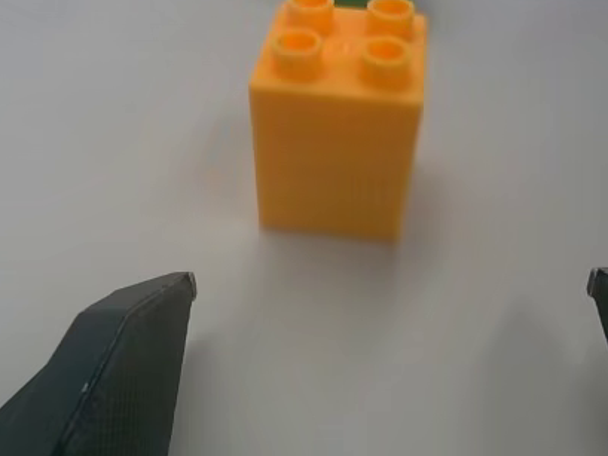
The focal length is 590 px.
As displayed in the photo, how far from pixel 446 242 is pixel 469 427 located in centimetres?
4.1

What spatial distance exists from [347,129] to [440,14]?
11.0cm

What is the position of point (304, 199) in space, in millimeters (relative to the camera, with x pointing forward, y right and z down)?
(120, 0, -6)

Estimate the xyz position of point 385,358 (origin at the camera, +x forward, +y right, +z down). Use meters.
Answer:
(0.105, 0.015, 0.024)

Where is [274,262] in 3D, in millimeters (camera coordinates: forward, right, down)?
(121, -6, 7)

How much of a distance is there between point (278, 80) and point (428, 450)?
0.223 feet

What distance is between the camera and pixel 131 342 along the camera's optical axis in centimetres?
7.2

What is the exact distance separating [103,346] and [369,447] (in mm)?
48

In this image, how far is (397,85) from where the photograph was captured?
10.2 cm

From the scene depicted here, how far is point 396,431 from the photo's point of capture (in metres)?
0.095

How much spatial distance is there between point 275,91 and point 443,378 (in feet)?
0.192

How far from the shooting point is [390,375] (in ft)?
0.336

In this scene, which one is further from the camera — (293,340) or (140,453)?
(293,340)

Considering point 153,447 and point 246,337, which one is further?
point 246,337

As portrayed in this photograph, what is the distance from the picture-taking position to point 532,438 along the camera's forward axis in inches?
3.65

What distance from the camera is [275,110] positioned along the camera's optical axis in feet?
0.349

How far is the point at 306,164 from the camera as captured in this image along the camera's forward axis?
0.113 meters

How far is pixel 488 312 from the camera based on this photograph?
11.1cm

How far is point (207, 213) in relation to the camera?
0.129 metres
